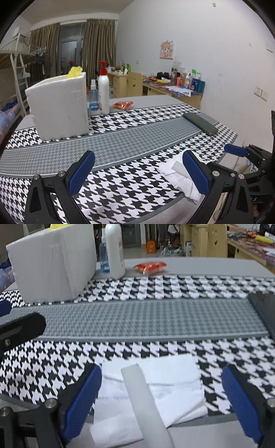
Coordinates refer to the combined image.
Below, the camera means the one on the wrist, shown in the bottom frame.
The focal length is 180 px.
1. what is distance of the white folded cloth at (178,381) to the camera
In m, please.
I'd estimate 0.193 m.
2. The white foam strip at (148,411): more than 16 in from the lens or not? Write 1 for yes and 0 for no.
0
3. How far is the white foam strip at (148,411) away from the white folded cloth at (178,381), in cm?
It's about 4.9 cm.
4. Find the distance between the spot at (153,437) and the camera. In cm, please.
Around 14.7 cm.
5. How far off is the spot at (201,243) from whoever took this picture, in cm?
Its depth is about 155.5 cm.
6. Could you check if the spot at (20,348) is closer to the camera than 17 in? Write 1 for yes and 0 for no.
1
